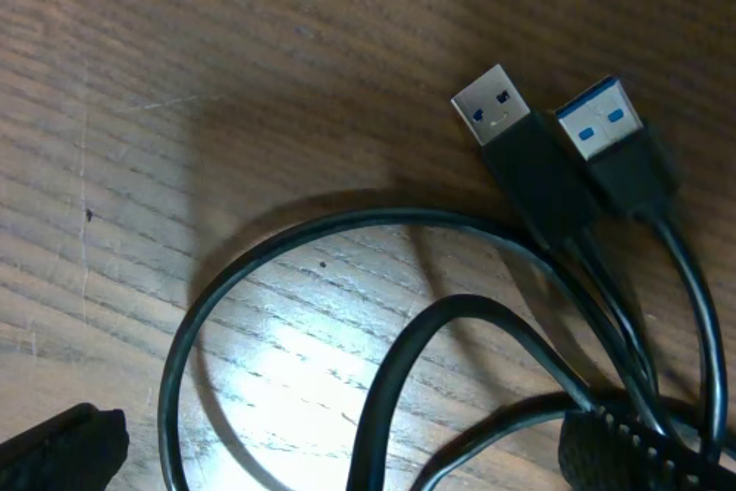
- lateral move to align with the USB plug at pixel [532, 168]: 4 cm right.
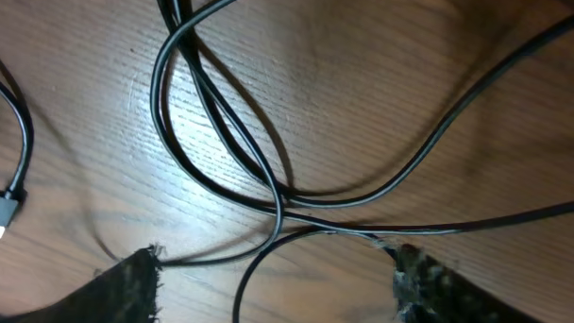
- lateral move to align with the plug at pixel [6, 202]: 19 cm left.
